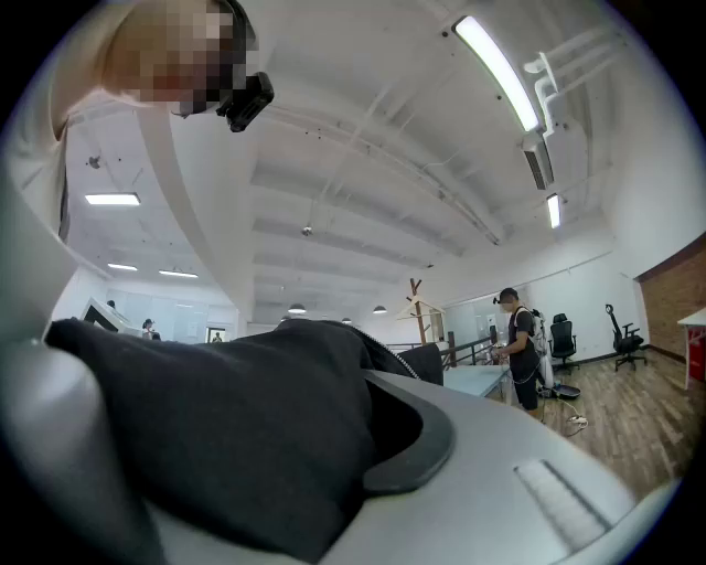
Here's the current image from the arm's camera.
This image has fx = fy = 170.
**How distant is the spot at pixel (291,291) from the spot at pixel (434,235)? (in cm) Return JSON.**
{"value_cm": 548.7}

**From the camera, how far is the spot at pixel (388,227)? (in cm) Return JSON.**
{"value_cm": 354.8}

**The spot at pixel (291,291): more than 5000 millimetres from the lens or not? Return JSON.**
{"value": true}

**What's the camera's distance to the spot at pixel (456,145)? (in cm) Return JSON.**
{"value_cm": 162.7}

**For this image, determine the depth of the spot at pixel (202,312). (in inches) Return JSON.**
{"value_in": 177.6}

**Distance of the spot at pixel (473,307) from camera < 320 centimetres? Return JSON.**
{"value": false}

